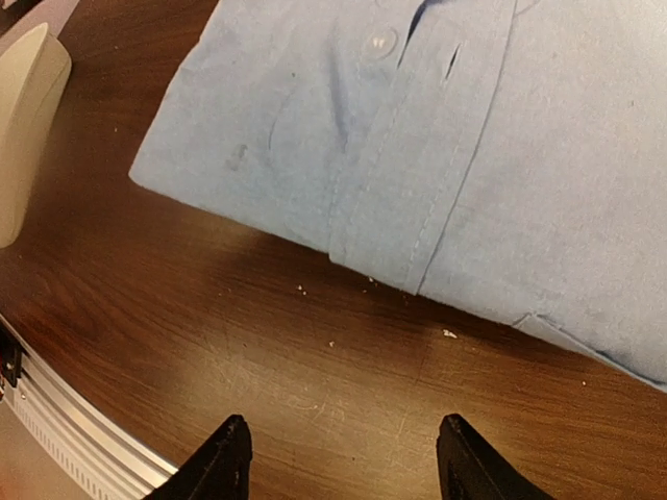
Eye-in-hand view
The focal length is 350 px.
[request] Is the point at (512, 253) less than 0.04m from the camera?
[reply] No
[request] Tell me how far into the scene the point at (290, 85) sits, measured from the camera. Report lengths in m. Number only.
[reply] 0.12
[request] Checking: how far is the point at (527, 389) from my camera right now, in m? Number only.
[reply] 0.19
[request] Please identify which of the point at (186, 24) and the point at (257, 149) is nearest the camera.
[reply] point at (257, 149)
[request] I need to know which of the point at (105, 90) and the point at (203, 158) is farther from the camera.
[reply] point at (105, 90)
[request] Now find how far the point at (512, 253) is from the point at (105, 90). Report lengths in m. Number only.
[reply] 0.47
